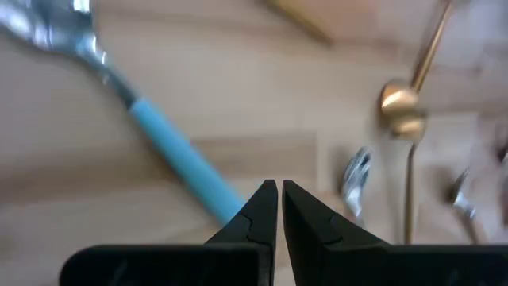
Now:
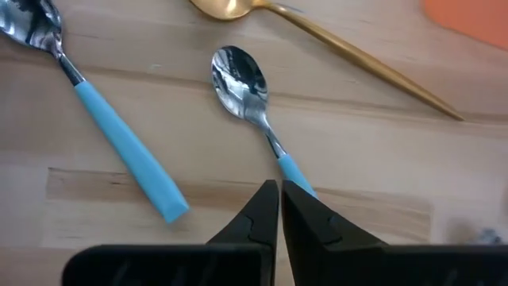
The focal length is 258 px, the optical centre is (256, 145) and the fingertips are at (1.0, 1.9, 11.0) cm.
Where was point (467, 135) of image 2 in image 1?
[338, 61]
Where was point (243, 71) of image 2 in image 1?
out of view
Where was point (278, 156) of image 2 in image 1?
[130, 107]
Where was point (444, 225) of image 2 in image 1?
[326, 156]
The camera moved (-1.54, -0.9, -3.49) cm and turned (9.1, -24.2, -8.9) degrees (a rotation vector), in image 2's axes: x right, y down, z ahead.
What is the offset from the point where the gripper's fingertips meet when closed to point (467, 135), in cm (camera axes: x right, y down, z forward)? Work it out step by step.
Same point in image 1: (338, 61)
Lens distortion: small, but the point shifts too little to triangulate reliably
Depth by eye ≈ 17.7 cm
Right of the camera ≈ 14.7 cm
Down from the camera ≈ -0.7 cm
From the fingertips = (right, down, depth) - fingertips = (14.7, -0.7, 17.7) - (1.0, 1.9, 11.0) = (13.7, -2.6, 6.7) cm
Between the fingers? no
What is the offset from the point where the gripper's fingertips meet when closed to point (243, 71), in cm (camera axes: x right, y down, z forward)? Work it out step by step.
Same point in image 1: out of view, so can't triangulate
Depth by eye ≈ 14.6 cm
Right of the camera = (x - centre x) * depth / focal length = (243 - 256) * 14.6 / 258 = -0.7 cm
Down from the camera = (y - centre y) * depth / focal length = (71 - 145) * 14.6 / 258 = -4.2 cm
From the fingertips = (right, down, depth) - fingertips = (-0.7, -4.2, 14.6) - (1.0, 1.9, 11.0) = (-1.7, -6.1, 3.6) cm
Between the fingers? no
